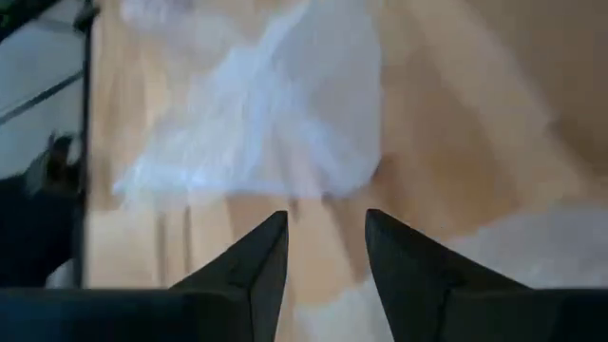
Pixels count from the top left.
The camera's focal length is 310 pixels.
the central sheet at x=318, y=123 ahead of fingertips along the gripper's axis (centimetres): 19
